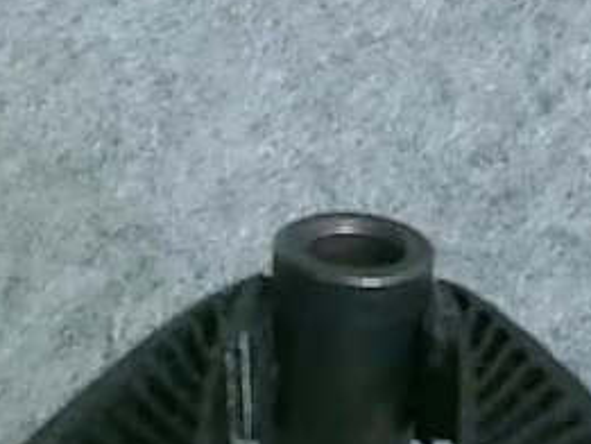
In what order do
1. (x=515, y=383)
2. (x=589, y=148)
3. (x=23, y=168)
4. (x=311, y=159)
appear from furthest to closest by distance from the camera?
(x=23, y=168) → (x=311, y=159) → (x=589, y=148) → (x=515, y=383)

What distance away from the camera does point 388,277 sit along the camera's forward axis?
0.404ft

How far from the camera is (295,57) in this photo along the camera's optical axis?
25.9 centimetres

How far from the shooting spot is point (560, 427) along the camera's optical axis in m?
0.103

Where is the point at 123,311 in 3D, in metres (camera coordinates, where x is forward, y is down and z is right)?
(0.231, 0.019, -0.037)

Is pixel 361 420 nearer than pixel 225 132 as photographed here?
Yes

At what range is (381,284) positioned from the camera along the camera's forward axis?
0.402 feet

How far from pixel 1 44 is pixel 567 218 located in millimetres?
170

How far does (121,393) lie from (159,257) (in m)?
0.128

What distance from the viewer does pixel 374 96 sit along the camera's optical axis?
245mm

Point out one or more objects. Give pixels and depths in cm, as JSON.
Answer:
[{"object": "dark sleeve", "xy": [345, 397], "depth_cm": 12.7}]

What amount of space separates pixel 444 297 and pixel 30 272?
139 millimetres

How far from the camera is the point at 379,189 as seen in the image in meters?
0.229

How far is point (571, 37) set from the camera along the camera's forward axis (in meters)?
0.237

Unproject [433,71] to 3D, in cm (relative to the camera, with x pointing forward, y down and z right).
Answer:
(24.4, -3.6, 3.3)

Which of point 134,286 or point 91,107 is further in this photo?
point 91,107

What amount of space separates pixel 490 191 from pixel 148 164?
0.279 ft

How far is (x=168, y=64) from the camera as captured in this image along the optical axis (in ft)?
0.887
